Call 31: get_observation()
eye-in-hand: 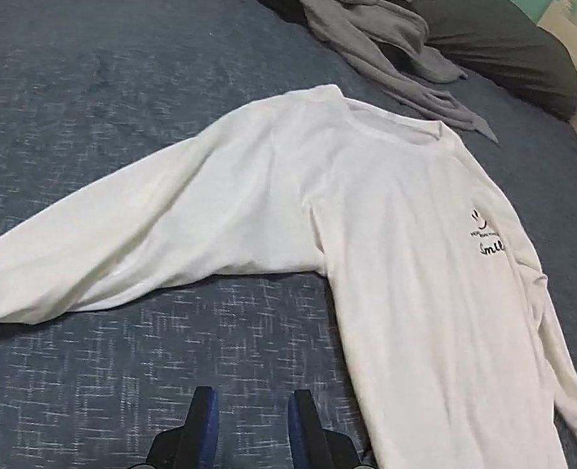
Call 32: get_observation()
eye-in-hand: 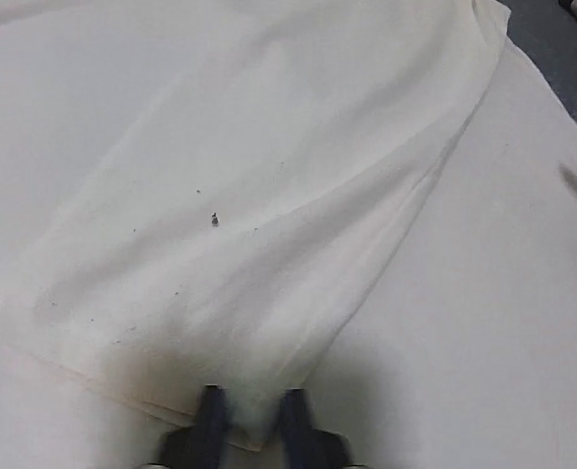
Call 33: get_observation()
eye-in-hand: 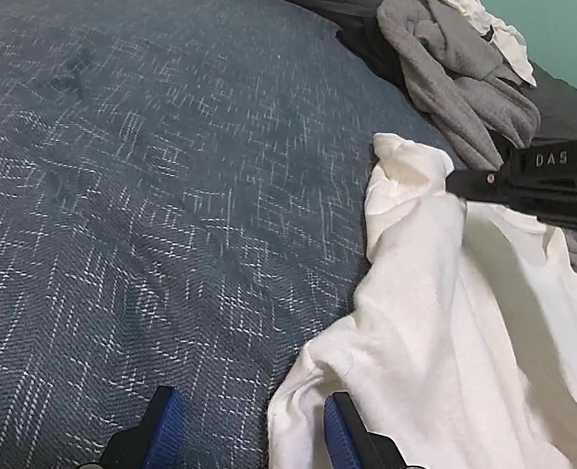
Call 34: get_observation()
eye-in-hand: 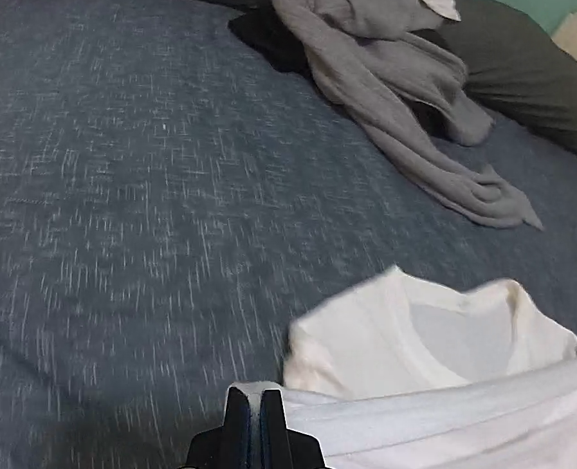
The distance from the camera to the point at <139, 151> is 11 in.
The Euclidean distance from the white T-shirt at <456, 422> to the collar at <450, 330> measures 5 in.
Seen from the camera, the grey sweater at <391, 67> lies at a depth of 18 in.
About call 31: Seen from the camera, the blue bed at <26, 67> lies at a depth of 13 in.
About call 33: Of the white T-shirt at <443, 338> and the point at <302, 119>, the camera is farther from the point at <302, 119>.
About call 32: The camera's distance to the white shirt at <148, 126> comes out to 6 in.
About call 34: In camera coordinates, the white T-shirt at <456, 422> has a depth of 7 in.
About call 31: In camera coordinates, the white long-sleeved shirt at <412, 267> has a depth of 14 in.
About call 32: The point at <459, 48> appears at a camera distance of 10 in.
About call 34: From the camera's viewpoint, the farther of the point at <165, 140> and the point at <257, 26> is the point at <257, 26>.
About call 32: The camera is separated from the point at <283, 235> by 6 in.
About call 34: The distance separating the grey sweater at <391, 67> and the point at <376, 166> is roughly 6 in.
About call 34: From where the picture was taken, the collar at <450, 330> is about 12 in away.
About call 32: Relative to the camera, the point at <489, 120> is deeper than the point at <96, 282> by 4 in.
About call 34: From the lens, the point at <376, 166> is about 16 in away.
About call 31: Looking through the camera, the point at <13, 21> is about 15 in away.
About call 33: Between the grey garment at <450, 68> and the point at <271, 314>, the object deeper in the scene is the grey garment at <450, 68>.
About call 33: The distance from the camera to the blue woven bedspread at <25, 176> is 5 in.
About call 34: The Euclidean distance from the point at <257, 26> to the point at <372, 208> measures 11 in.
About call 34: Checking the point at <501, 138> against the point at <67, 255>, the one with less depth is the point at <67, 255>.
